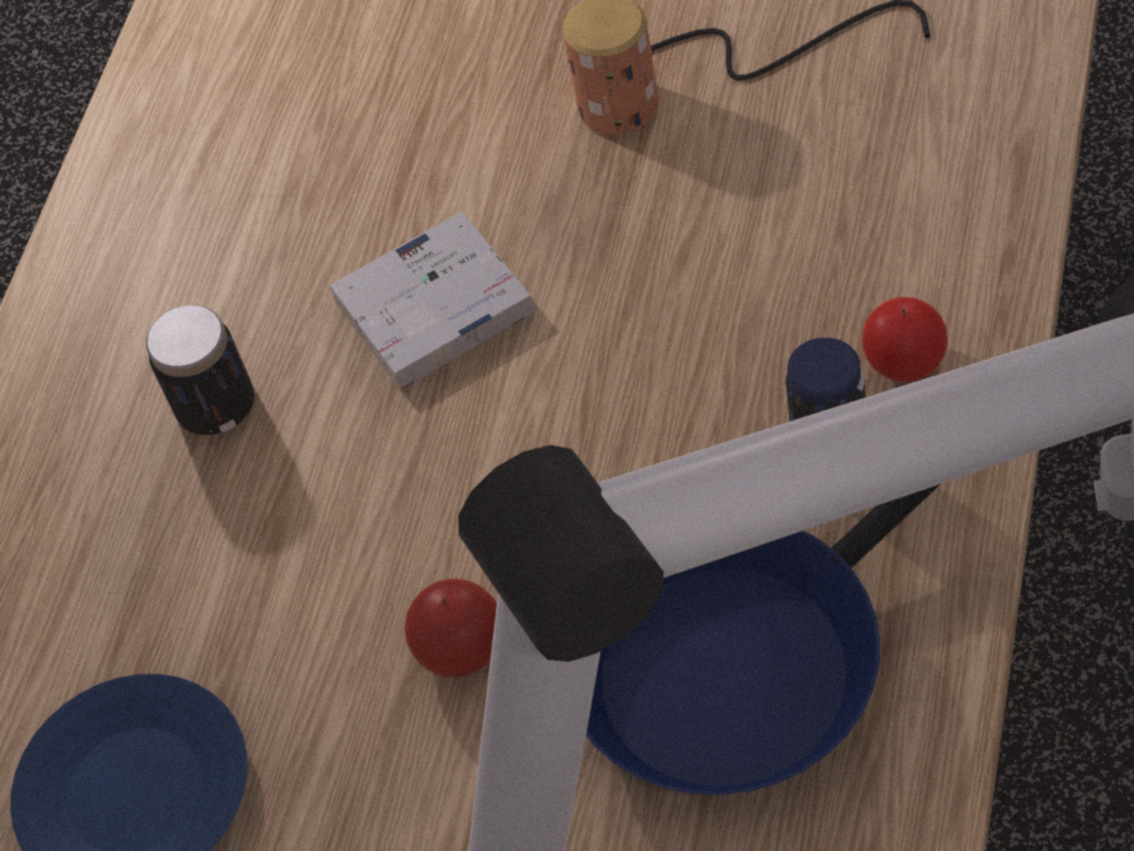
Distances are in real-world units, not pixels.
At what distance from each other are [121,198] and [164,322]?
267mm

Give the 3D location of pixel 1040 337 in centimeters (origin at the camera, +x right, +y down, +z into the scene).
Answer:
(38.9, -7.3, 189.7)

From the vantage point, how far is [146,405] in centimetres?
198.7

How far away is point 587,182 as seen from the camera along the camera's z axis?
2061mm

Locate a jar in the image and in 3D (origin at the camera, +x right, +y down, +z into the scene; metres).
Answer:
(199, 370), at (-0.300, -0.045, 1.886)

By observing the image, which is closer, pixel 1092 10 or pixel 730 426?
pixel 730 426

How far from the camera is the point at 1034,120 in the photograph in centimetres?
202.9

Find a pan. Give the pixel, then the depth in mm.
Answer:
(746, 665), 1758 mm

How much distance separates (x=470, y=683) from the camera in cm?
178.8

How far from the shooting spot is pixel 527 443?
6.261 feet

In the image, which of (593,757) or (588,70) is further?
(588,70)

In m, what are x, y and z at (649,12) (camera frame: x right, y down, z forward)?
(0.078, -0.387, 2.169)

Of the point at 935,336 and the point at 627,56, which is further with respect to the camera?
the point at 627,56

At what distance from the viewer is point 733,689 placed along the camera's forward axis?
1.748 meters

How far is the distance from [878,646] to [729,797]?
0.514 ft

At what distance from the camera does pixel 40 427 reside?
198.9cm

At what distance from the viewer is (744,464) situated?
3.973 feet

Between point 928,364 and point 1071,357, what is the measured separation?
21.94 inches

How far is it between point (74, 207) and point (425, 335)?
39.7cm
